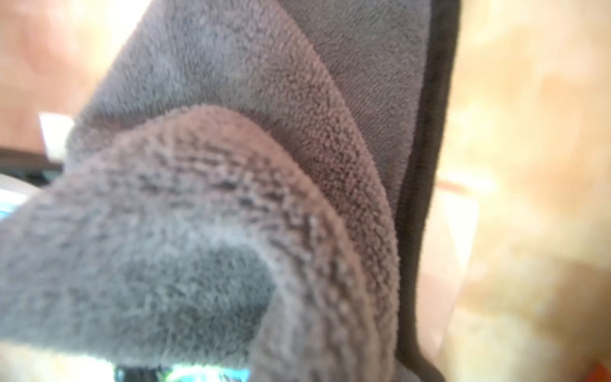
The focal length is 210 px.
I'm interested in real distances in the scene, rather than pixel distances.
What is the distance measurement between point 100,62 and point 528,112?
0.201m

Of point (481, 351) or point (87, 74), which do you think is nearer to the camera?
point (481, 351)

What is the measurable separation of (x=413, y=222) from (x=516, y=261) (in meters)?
0.045

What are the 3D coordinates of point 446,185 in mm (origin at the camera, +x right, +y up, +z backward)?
(58, 0, -87)

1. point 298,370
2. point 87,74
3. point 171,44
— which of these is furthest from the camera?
point 87,74

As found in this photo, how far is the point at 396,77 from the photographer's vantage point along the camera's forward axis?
0.265ft

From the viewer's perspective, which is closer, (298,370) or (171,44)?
(298,370)

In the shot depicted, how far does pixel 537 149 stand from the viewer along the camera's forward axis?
7.8 centimetres

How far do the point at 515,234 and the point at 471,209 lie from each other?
0.73 inches

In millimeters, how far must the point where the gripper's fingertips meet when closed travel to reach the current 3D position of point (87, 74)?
167

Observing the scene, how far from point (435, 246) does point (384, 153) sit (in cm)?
4.5

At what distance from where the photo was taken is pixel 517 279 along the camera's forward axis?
0.087 m

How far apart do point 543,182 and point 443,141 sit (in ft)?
0.124

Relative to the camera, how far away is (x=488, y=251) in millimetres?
88

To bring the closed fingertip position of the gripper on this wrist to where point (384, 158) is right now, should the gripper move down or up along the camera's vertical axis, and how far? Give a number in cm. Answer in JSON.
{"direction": "up", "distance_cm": 6.1}

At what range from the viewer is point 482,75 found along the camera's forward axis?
0.260ft

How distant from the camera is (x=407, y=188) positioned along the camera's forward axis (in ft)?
0.274

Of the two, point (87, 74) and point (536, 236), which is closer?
point (536, 236)

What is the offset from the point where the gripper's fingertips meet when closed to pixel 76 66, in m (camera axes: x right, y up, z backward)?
(-0.131, 0.114, -0.026)

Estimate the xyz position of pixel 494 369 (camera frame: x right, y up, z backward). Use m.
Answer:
(0.084, -0.075, -0.095)

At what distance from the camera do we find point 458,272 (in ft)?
0.301

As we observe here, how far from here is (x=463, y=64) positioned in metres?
0.079

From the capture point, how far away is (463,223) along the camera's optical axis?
0.289 feet

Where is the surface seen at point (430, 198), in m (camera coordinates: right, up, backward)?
(0.048, -0.004, -0.082)

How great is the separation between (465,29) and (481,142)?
3.9cm

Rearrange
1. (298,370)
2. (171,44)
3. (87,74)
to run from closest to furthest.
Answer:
(298,370) < (171,44) < (87,74)

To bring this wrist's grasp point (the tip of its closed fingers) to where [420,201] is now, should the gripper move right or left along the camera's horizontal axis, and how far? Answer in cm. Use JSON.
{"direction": "right", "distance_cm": 4.3}
